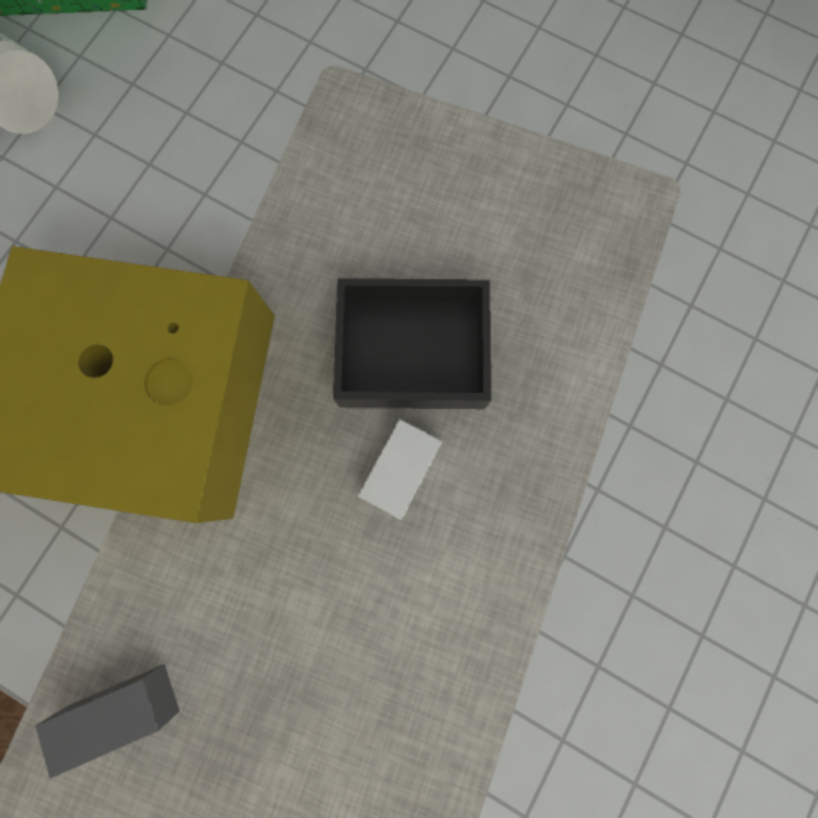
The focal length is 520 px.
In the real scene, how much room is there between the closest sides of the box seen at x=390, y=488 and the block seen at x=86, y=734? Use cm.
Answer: About 18.3 cm
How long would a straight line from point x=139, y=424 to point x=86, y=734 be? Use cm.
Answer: About 20.4 cm
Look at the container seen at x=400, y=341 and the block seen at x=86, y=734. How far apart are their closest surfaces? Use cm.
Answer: About 22.3 cm
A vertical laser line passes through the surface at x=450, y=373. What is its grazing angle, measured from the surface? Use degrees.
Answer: About 90°
